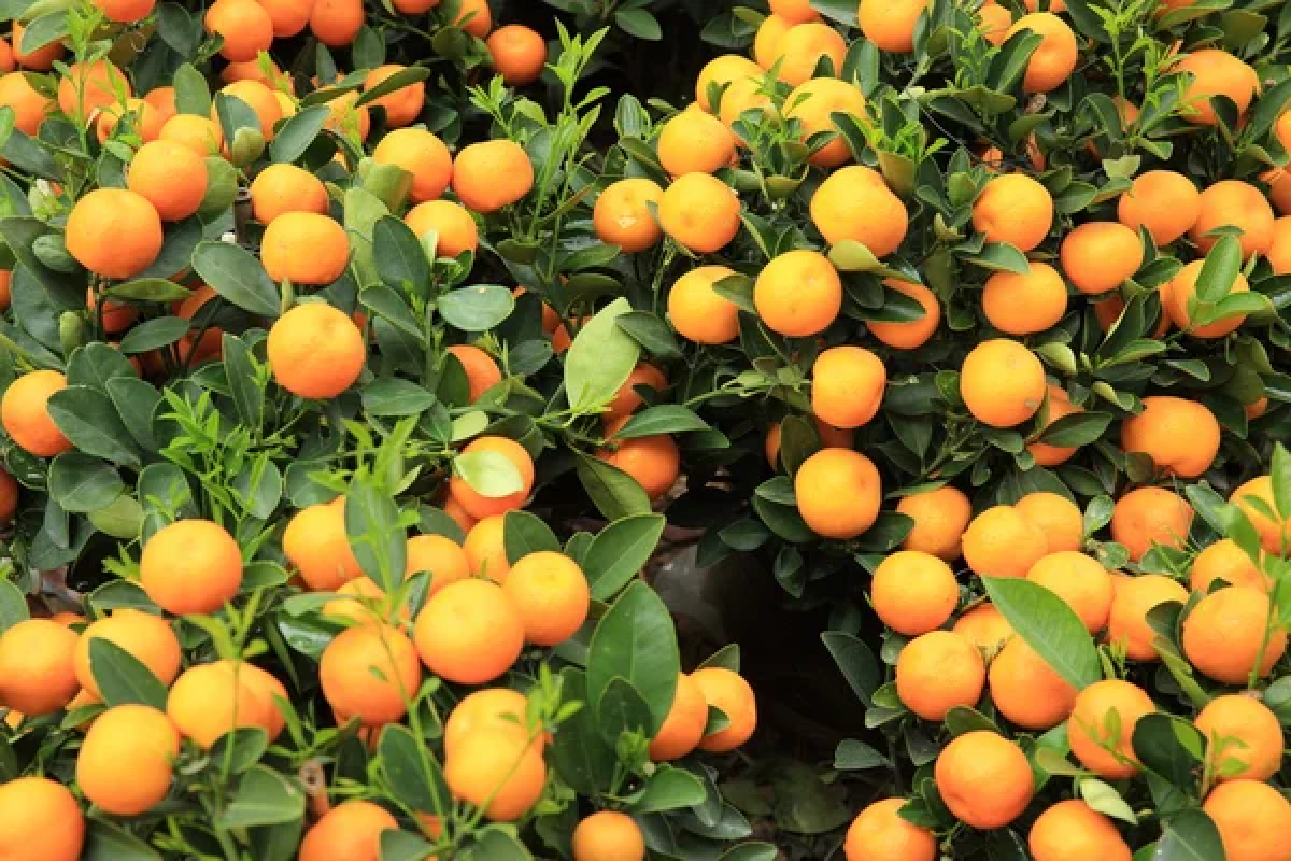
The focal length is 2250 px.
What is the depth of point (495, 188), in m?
1.09
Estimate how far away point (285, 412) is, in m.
1.02
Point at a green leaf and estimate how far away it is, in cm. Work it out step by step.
Position in the image: (635, 651)
Endpoints: (629, 586), (648, 735)
Size in the image = sqrt((648 - 629)^2 + (735 - 586)^2) = 150 px
True size: about 6.0 cm
Distance = focal length * true size / size in the image = 2250 * 6.0 / 150 = 90.0 cm
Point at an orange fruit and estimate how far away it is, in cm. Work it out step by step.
Position in the image: (128, 756)
Endpoints: (104, 810), (151, 709)
Size in the image = sqrt((151 - 104)^2 + (810 - 709)^2) = 111 px
True size: about 4.1 cm
Distance = focal length * true size / size in the image = 2250 * 4.1 / 111 = 83.1 cm
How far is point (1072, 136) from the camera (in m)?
1.12
